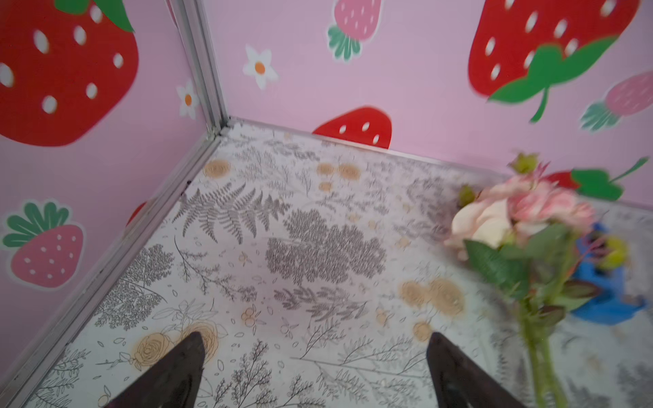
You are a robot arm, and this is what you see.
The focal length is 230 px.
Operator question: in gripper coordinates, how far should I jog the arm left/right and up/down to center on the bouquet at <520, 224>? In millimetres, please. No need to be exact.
Right by 217 millimeters / down by 34 millimeters
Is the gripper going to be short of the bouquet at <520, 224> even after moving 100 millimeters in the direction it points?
Yes
